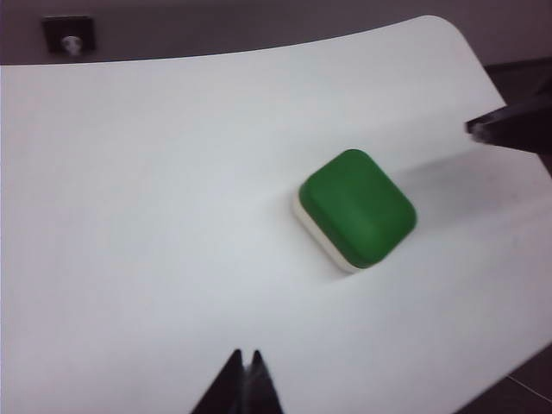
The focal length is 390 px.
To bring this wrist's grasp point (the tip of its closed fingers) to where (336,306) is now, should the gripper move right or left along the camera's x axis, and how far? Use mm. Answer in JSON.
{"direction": "right", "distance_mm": 60}

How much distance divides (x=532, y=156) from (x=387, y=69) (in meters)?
0.237

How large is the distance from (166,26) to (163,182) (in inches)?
22.15

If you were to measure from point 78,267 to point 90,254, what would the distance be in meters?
0.013

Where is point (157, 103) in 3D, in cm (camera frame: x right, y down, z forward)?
(-12.6, -10.5, 39.4)

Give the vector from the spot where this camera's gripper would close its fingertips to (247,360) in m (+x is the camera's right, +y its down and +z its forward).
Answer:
(-0.021, 0.089, 0.232)

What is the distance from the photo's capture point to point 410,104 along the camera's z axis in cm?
50.8

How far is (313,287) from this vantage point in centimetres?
36.9

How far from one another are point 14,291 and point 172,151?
17.2cm

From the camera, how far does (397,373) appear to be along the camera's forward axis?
362mm

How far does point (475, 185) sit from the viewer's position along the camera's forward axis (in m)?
0.488

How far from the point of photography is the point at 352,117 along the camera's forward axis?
0.469 m

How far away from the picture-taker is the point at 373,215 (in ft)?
1.149

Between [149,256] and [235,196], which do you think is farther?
[235,196]

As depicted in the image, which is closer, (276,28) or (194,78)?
(194,78)

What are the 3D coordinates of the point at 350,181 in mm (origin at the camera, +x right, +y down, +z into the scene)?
(62, -24, 359)

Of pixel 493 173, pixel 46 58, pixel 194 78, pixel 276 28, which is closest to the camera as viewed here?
pixel 194 78

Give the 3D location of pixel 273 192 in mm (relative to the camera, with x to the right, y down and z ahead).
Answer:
(-10, -16, 396)

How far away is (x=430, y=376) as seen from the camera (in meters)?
0.371

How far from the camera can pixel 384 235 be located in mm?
347

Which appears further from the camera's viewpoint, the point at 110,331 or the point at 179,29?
the point at 179,29

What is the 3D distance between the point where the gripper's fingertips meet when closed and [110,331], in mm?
249

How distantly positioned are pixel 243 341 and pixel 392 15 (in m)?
0.949

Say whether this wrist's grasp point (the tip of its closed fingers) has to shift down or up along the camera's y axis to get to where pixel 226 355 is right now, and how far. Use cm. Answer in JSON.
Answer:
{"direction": "down", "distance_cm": 8.3}

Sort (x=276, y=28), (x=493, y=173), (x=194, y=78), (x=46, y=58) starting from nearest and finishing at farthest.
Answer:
1. (x=194, y=78)
2. (x=493, y=173)
3. (x=46, y=58)
4. (x=276, y=28)

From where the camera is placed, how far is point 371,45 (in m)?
0.526

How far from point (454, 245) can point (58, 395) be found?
1.309 feet
